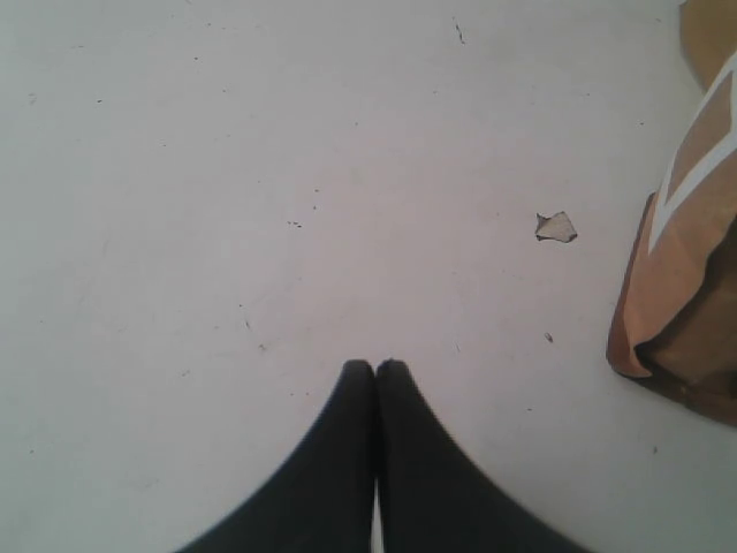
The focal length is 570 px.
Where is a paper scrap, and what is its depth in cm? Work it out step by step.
Position in the image: (555, 226)
Endpoints: (537, 226), (572, 226)
Apparent size = 572 − 537 = 35 px
True size ≈ 1.7 cm
Depth = focal length × true size ÷ apparent size = 570 × 1.7 ÷ 35 = 27.7 cm
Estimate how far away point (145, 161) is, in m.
0.340
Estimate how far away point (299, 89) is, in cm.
38.0
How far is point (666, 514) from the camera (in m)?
0.187
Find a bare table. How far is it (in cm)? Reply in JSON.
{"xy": [232, 173], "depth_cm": 32.7}
